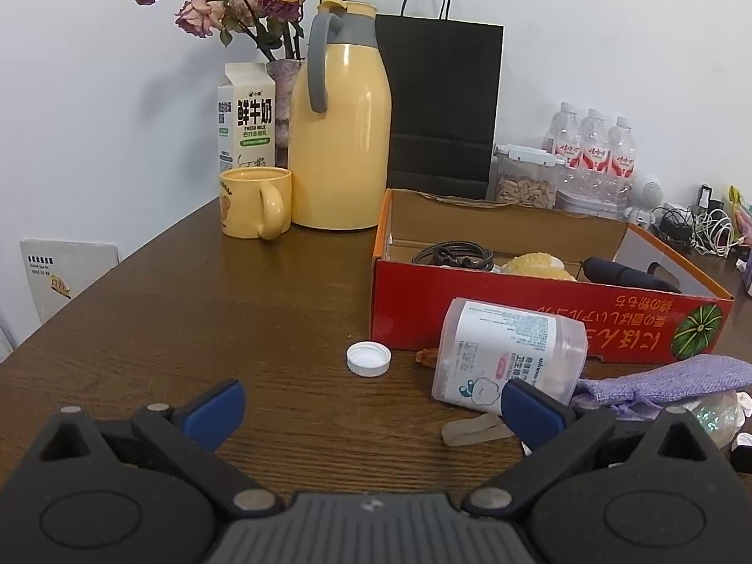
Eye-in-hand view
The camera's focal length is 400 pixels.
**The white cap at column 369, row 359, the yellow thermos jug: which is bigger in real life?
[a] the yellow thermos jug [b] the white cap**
[a] the yellow thermos jug

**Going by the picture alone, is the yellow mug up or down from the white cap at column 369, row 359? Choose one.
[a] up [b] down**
[a] up

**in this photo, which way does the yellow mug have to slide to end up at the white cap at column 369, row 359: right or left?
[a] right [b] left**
[a] right

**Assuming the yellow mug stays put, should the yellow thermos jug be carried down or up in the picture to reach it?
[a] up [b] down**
[b] down

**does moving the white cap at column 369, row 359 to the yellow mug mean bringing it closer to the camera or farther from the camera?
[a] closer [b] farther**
[b] farther

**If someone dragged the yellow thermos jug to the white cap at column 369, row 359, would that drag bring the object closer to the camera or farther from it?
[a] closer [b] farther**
[a] closer

